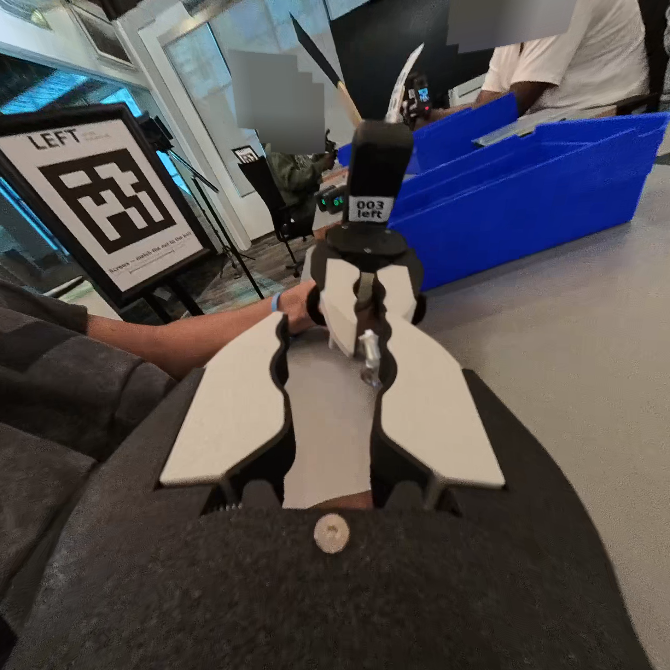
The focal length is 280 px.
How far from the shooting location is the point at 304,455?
242 millimetres

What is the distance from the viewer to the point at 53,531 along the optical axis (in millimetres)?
173

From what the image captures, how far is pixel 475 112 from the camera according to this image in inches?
30.19

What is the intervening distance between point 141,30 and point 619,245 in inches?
221.67

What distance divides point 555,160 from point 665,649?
0.356 meters

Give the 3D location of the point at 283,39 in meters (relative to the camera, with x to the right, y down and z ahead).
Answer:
(-0.690, -3.939, 3.830)

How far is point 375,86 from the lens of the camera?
3.139 metres

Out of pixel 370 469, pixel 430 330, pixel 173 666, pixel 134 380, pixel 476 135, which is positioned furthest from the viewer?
pixel 476 135

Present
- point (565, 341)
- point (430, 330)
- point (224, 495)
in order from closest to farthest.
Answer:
point (224, 495)
point (565, 341)
point (430, 330)

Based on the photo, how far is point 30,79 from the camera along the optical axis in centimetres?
283.8

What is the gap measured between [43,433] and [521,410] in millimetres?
373

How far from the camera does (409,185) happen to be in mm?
478

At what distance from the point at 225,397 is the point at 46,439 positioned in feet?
0.855

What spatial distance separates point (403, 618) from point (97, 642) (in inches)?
1.64

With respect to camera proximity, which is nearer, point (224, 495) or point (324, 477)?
point (224, 495)

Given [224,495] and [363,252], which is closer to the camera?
[224,495]

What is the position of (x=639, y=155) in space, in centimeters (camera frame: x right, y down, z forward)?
(30.6, -18.0, 28.6)

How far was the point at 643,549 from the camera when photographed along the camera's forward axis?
130mm

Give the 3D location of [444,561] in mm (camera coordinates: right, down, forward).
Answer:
(18, 37, 46)

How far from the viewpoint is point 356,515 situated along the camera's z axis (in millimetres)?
51

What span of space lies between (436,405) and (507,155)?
1.786 ft

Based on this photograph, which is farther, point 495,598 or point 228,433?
point 228,433

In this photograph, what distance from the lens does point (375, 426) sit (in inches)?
2.90
